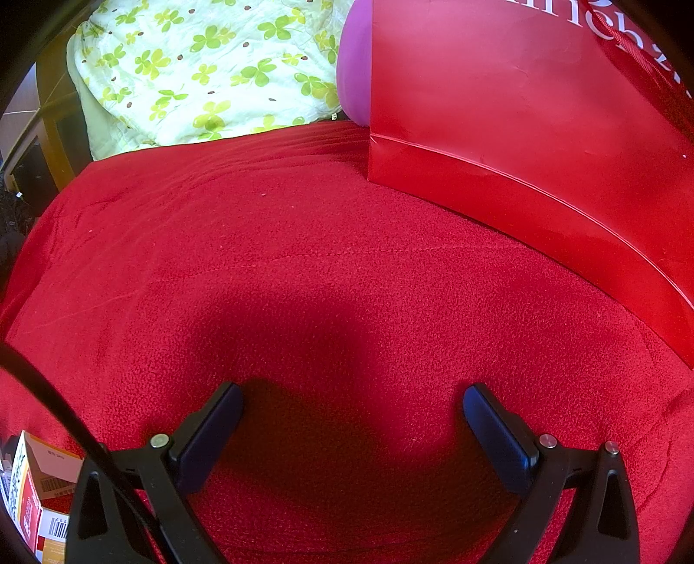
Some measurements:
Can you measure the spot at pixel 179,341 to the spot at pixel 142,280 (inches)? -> 3.5
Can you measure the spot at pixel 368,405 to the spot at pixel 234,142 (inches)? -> 20.5
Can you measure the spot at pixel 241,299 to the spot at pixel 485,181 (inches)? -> 6.5
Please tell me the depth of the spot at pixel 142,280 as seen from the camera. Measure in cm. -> 16.3
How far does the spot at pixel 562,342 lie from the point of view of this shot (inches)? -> 4.4
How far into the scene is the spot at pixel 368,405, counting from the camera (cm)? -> 10.4
